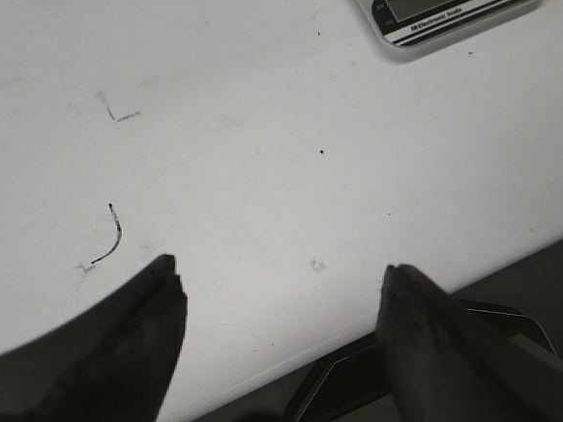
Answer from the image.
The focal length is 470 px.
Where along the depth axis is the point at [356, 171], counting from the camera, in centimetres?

33.5 centimetres

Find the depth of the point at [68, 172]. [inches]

13.3 inches

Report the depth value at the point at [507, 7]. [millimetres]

343 millimetres

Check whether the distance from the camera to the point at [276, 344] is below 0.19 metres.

No

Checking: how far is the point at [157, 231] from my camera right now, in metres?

0.327 metres

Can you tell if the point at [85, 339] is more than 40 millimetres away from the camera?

Yes

